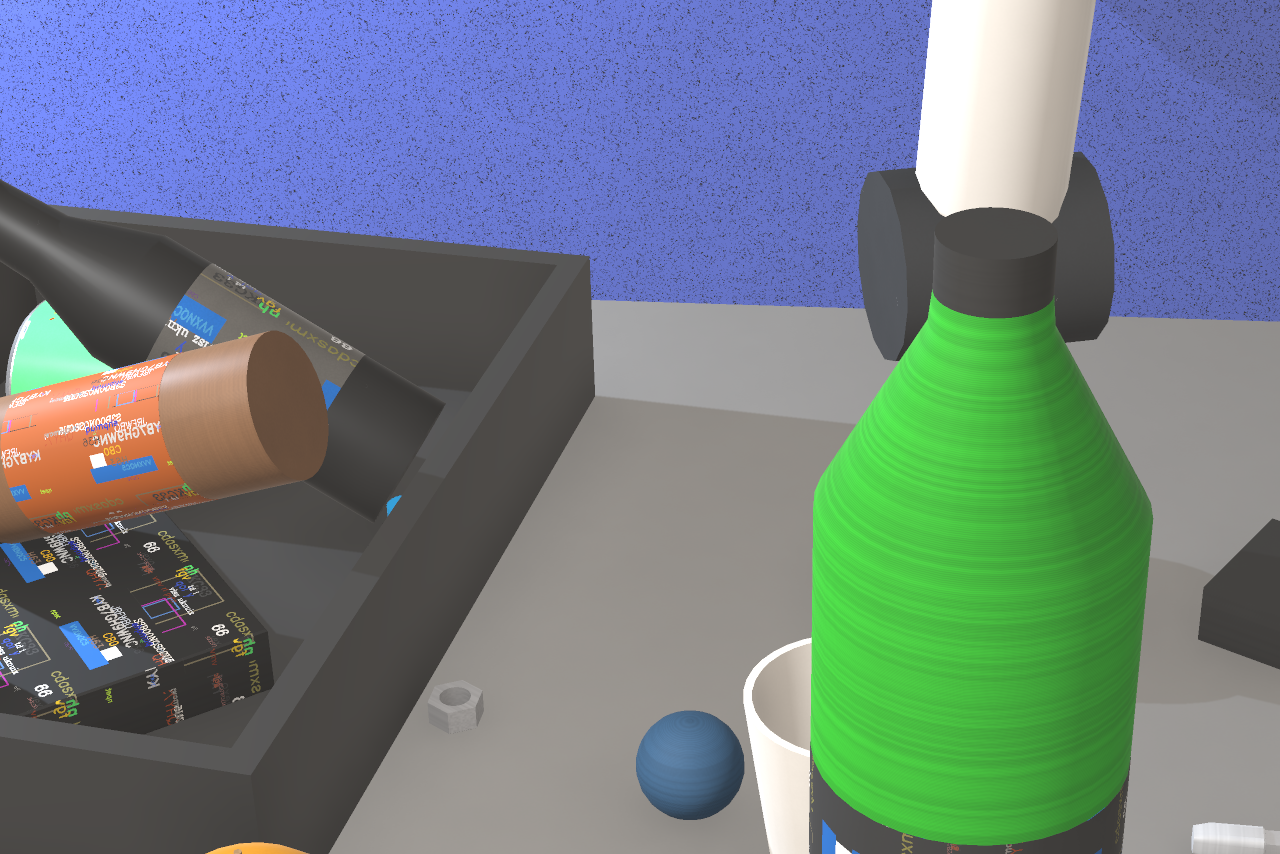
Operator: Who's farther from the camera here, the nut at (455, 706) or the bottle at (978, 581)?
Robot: The nut
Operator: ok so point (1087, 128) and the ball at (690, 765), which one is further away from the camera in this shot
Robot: Point (1087, 128)
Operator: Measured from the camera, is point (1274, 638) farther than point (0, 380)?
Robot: No
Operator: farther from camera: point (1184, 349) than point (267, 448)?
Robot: Yes
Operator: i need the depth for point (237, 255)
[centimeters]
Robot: 116.3 cm
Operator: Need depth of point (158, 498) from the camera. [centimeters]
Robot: 94.6 cm
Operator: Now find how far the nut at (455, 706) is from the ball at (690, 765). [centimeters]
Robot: 11.5 cm
